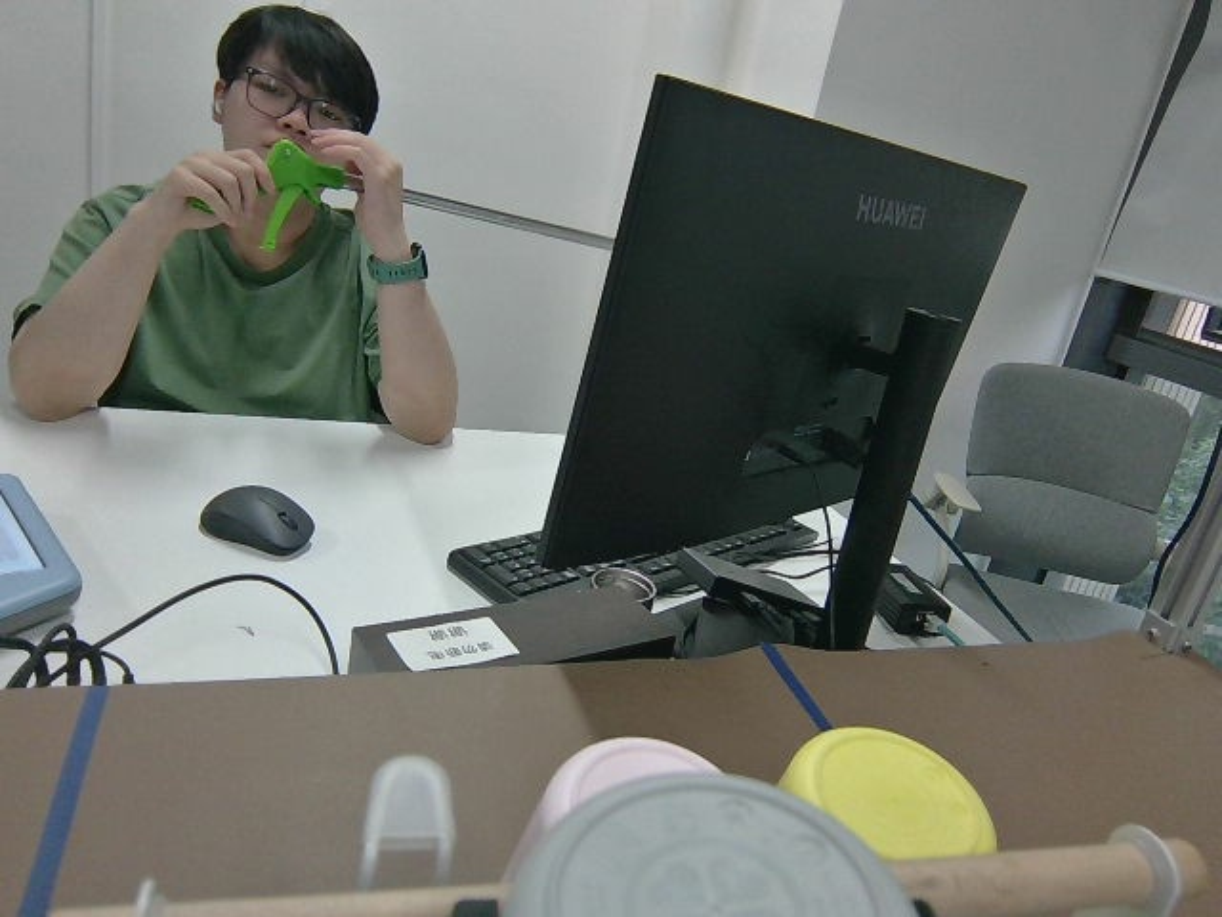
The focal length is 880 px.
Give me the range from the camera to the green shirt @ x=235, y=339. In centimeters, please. Depth: 111.1 centimeters.
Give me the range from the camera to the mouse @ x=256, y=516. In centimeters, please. Depth: 81.2 centimeters.
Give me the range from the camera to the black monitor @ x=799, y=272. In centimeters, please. Depth: 62.2 centimeters.
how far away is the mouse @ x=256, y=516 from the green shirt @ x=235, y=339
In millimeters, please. I get 390 millimeters.
